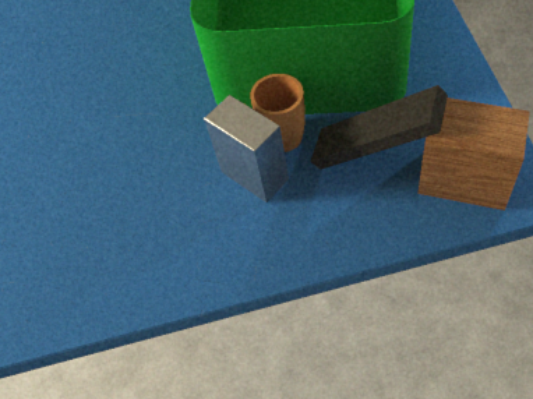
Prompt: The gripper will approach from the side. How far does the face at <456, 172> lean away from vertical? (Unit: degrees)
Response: 0°

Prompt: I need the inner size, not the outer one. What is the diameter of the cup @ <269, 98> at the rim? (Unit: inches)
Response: 2.2 in

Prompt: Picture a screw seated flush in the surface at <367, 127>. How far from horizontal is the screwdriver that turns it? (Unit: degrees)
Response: 50°

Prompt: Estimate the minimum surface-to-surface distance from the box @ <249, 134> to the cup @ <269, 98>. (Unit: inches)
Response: 0.6 in

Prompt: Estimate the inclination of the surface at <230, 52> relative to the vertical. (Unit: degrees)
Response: 0°

